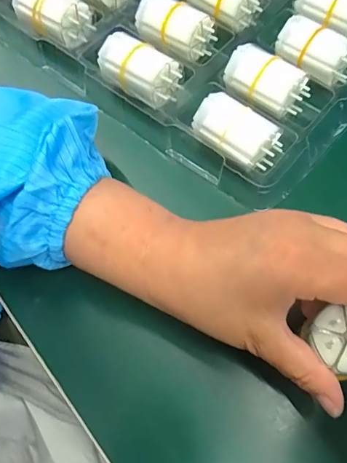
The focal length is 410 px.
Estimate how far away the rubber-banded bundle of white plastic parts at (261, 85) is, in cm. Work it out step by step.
Endpoints: (225, 66), (301, 111)
Physical size ~ 6.9 cm
Size in pixels = sqrt((301 - 225)**2 + (111 - 66)**2) = 88 px
Depth = focal length * physical size / size in pixels = 410 * 6.9 / 88 = 32.1 cm
